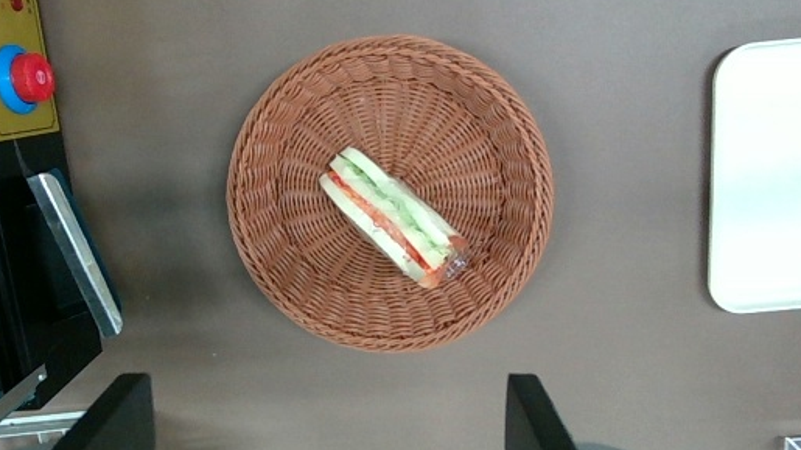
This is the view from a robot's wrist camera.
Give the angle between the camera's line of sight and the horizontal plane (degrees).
73 deg.
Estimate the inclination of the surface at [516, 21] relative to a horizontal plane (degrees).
0 deg.
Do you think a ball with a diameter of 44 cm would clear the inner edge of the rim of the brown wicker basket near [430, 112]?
No.
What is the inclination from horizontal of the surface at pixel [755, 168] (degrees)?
0 deg.
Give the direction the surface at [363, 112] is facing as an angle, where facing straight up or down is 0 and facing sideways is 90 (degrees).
3 deg.
